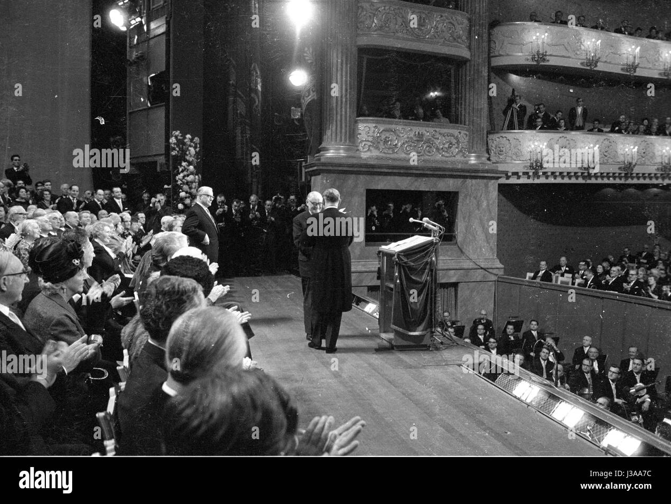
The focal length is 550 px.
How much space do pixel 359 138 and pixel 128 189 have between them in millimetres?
5140

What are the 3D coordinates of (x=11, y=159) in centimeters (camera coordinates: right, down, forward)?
(-561, -160, 943)

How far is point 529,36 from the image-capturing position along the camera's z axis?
1348 centimetres

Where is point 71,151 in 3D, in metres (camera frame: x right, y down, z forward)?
(-5.18, -1.98, 10.71)

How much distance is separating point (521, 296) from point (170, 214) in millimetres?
7563

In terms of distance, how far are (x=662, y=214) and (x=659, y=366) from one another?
700 centimetres

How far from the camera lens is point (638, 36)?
13.5 m

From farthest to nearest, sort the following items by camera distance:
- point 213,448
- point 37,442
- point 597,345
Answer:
1. point 597,345
2. point 37,442
3. point 213,448

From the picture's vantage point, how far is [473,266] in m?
12.2

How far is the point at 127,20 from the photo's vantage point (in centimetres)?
1283

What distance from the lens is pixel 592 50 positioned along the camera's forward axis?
1363cm

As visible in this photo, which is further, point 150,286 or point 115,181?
point 115,181

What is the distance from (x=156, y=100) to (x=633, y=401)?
11.0m

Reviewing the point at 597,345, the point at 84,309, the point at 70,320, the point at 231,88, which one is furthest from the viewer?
the point at 231,88

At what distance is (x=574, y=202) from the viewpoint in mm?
15066

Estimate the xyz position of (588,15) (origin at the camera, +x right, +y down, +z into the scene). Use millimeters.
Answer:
(6841, -6385, 14753)

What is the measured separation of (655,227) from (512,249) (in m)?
3.60

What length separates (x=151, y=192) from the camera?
11451mm

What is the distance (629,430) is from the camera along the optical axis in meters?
3.64

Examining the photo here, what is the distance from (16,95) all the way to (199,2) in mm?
4368

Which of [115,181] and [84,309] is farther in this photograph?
[115,181]

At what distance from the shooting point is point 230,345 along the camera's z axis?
6.09 feet

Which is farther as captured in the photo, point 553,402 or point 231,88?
point 231,88
